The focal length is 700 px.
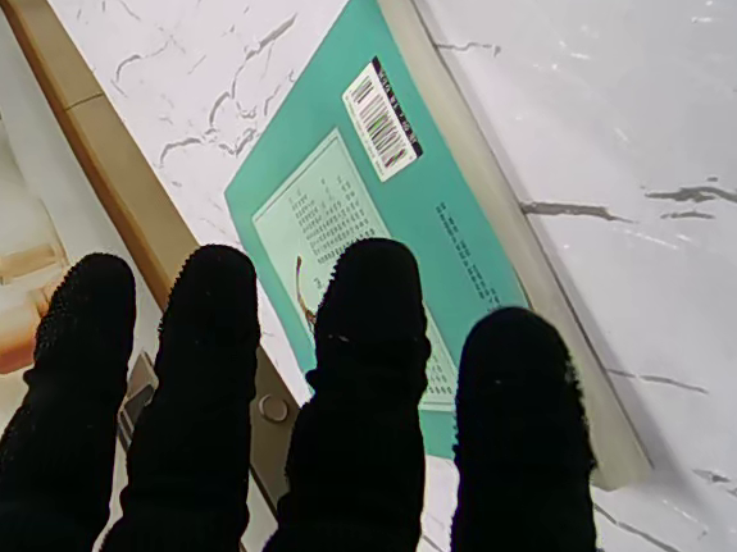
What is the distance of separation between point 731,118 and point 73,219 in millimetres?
726

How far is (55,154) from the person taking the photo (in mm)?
812

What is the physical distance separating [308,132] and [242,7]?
0.068 metres

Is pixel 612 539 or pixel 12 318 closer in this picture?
pixel 612 539

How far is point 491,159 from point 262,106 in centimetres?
14.3

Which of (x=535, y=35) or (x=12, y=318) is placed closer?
(x=535, y=35)

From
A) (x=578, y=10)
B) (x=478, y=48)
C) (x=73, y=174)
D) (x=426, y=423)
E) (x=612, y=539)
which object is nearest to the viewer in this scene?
(x=578, y=10)

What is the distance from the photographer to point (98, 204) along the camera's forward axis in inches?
30.20

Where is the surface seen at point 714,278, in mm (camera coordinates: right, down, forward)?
(62, 0, 154)

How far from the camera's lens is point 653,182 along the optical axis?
0.156 metres

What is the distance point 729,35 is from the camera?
0.431 ft

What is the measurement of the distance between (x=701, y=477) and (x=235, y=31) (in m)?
0.226

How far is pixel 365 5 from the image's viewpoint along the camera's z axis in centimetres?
19.5

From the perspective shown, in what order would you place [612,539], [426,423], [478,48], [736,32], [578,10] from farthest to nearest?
[426,423] → [612,539] → [478,48] → [578,10] → [736,32]

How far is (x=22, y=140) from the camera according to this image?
0.818 m

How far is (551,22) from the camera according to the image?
159mm

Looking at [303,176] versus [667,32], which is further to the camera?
[303,176]

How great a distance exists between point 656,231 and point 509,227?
0.037 metres

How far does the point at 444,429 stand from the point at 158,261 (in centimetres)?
51.1

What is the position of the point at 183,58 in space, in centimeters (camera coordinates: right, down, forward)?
(-9.8, -11.8, 36.4)

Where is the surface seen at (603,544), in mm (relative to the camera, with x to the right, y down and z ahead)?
(62, 75, 224)

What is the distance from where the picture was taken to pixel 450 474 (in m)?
0.287

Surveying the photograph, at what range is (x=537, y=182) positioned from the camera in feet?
0.598
